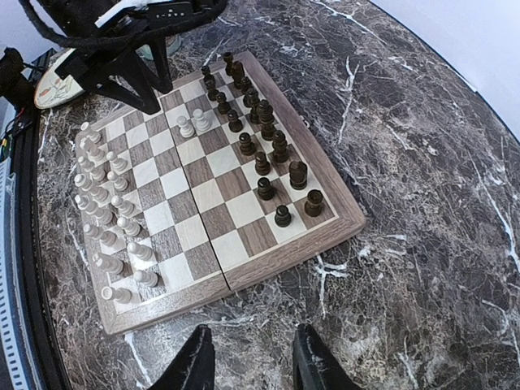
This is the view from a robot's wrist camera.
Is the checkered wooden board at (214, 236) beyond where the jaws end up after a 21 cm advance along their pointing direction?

no

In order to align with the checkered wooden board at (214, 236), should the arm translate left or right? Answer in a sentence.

To reach the checkered wooden board at (214, 236), the hand has to go left.

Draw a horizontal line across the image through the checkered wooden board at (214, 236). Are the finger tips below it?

Yes.

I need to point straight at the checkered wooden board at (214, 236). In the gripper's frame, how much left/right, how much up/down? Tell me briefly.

Move 3.8 cm to the left and 6.2 cm down.

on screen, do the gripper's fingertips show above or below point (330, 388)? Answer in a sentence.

In the picture, the gripper's fingertips are above point (330, 388).

